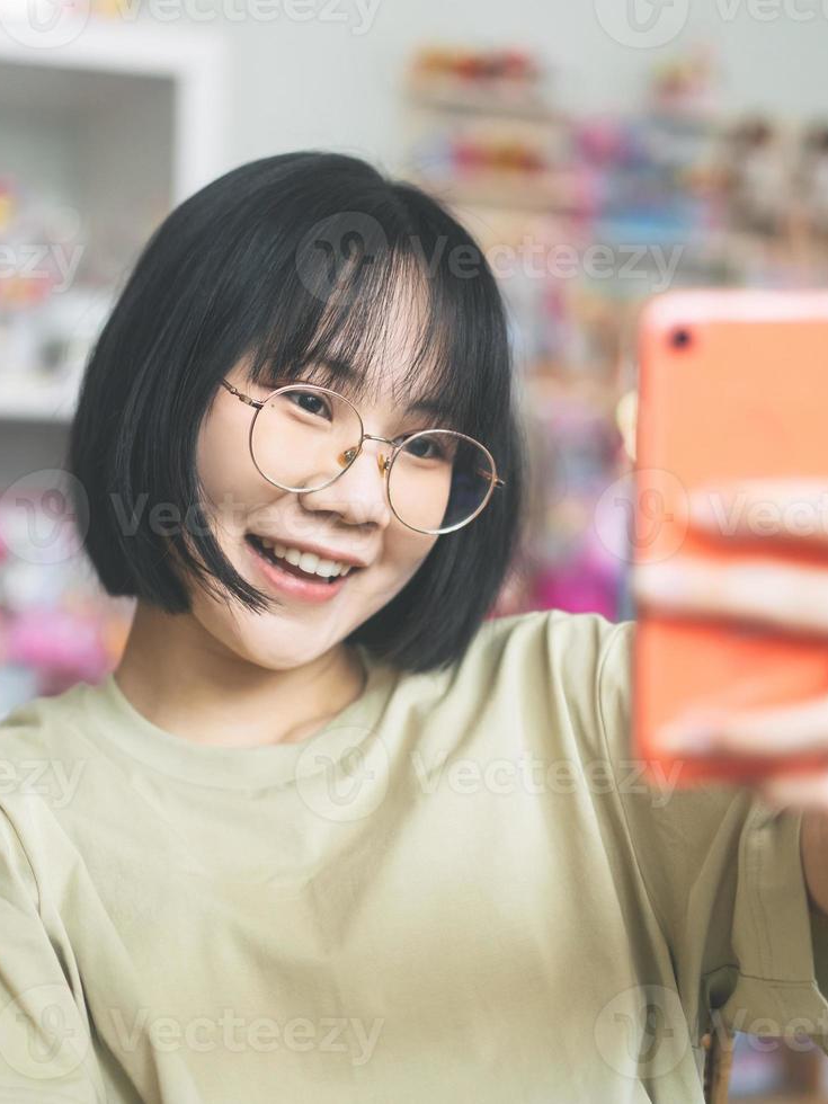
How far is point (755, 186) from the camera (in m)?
2.572
